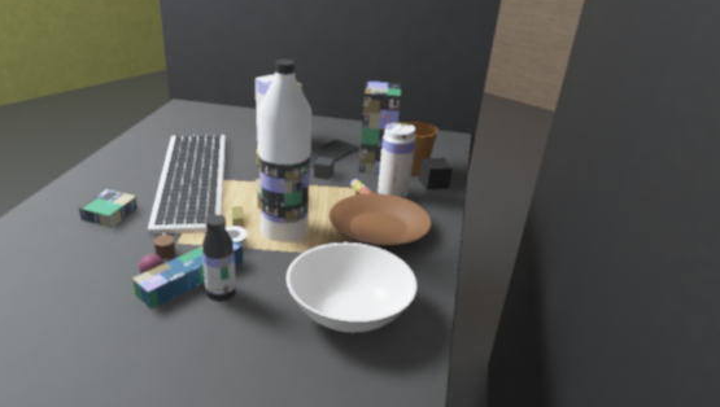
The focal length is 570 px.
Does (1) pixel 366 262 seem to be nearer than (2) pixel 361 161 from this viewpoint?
Yes

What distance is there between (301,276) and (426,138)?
49.4cm

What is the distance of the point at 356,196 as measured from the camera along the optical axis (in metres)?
1.134

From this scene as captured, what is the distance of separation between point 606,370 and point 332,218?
20.07 inches

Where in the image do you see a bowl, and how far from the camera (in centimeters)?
(350, 285), 90.5 centimeters

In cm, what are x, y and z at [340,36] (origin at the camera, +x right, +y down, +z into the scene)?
(-5.2, -42.1, 146.5)

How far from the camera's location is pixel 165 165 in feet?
4.010

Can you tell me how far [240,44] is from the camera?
4.993ft

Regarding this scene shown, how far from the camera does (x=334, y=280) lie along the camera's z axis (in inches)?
35.58

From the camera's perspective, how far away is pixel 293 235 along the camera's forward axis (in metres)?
1.011

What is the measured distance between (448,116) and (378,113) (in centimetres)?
35.3

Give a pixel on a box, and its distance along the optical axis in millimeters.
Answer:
[375,122], 1223 millimeters

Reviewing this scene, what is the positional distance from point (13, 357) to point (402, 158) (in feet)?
2.461

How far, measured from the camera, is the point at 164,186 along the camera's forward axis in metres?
1.133

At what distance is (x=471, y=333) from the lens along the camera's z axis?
202.4 centimetres

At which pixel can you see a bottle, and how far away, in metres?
[284, 157], 0.932 metres

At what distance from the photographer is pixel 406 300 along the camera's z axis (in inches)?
32.64

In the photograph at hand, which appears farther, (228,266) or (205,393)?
(228,266)

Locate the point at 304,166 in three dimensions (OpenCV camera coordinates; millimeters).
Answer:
(-95, -62, 960)

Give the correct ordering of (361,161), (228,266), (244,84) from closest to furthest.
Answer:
(228,266)
(361,161)
(244,84)
